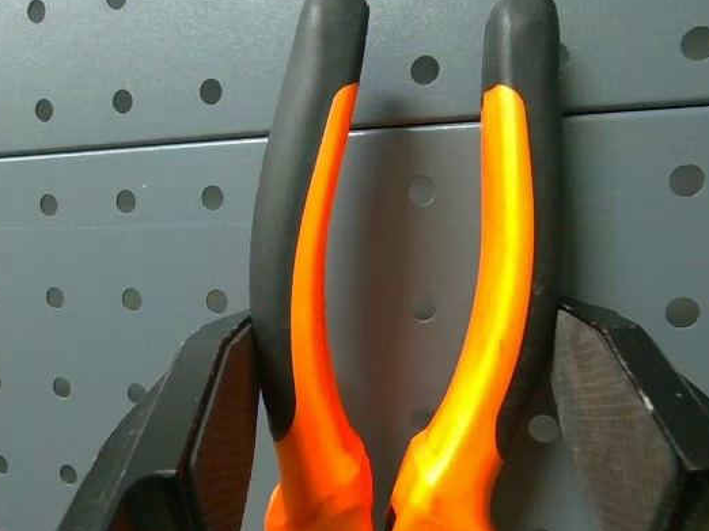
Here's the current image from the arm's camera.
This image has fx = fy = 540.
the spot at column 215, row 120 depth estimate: 0.12 m.
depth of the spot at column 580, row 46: 0.10 m.
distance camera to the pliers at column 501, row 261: 0.08 m.
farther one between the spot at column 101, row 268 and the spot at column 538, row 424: The spot at column 101, row 268.
